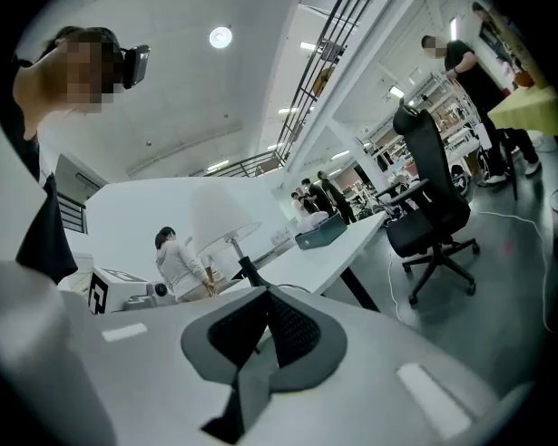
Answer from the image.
The spot at 196,178 sits 7 feet from the camera.
In this photo, of the spot at 269,104 and the spot at 220,225, the one closer to the camera is the spot at 220,225.
Between the lamp at 221,217 and the spot at 196,178, the distance is 8 feet.
In camera coordinates, the lamp at 221,217 has a depth of 1 foot.
In camera coordinates, the spot at 278,208 has a depth of 8 feet.
A string stretched from the spot at 220,225 to the spot at 248,116 would measure 20 feet.
